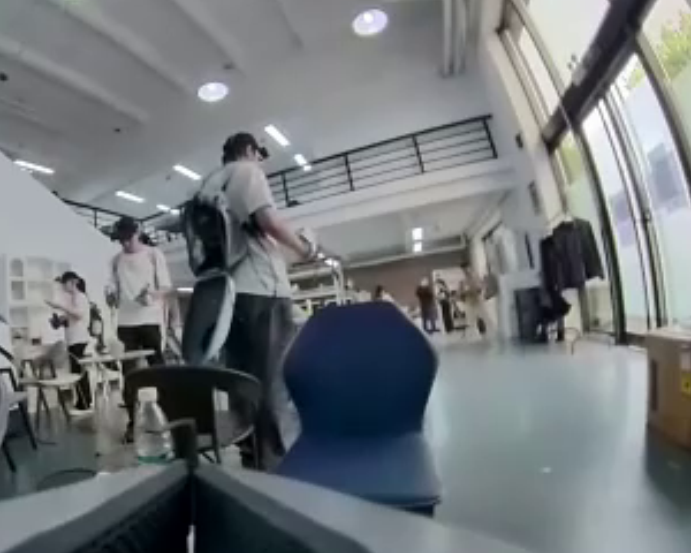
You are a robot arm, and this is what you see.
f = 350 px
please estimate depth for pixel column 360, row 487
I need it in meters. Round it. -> Approximately 0.71 m.
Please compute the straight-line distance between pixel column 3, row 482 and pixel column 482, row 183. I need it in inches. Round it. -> Around 271 in, point to point.
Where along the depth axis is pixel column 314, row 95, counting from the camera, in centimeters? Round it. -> That's 673 cm.
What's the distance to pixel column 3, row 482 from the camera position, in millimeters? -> It's 1073 mm away.
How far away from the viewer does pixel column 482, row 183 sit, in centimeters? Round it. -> It's about 598 cm away.
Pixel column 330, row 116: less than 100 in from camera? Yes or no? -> No
